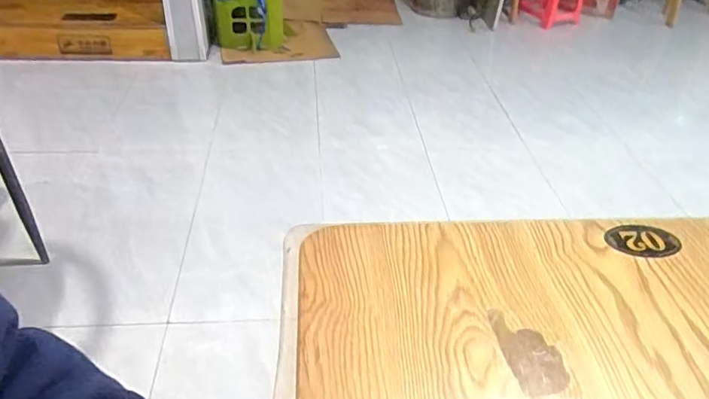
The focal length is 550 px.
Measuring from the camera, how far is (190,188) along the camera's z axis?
193.1 cm

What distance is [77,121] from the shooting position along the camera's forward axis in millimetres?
2119

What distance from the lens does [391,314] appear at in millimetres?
476

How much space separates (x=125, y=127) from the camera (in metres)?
2.09

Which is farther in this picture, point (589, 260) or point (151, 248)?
point (151, 248)

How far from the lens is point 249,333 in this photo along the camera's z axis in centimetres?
138.0

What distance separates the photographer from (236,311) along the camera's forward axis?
1399 mm

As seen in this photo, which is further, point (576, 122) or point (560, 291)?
point (576, 122)

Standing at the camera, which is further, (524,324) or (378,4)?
(378,4)

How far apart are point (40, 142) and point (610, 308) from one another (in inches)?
83.80

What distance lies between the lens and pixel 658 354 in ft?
1.48

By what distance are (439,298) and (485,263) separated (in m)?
0.07

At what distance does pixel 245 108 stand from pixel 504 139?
106.7cm

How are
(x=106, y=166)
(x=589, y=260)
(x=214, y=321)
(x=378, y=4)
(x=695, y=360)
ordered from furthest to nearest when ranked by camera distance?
(x=378, y=4) > (x=106, y=166) > (x=214, y=321) > (x=589, y=260) > (x=695, y=360)

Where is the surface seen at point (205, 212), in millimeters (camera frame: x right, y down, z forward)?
(-470, 42, 1728)

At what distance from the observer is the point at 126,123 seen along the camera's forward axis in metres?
2.12

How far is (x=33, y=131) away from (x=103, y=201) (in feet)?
1.83

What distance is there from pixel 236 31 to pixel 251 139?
2.399ft

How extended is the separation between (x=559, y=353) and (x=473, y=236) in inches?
5.75

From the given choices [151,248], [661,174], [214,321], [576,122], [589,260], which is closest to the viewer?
[589,260]

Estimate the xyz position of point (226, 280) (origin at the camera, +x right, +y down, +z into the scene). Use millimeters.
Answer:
(-348, 221, 1491)

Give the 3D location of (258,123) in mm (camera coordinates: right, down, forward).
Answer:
(-385, -306, 2192)

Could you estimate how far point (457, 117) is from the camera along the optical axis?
213.6 centimetres
